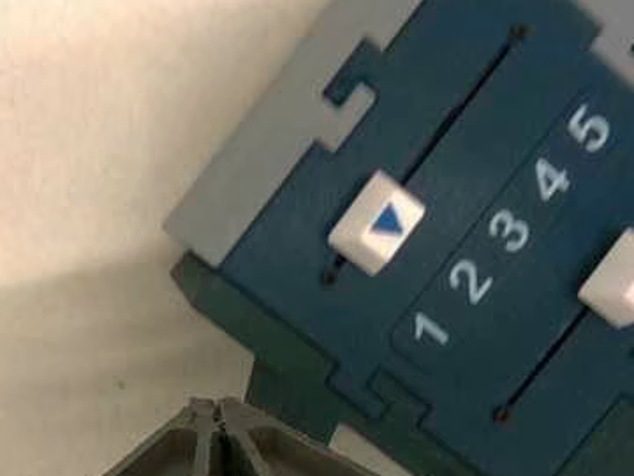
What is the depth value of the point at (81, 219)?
Somewhere near 9.9in.
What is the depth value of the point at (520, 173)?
Somewhere near 7.6in.
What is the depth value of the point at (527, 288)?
Somewhere near 7.7in.
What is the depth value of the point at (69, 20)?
Somewhere near 9.7in.
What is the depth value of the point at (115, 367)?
Somewhere near 10.1in.
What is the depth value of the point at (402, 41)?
Somewhere near 7.2in.
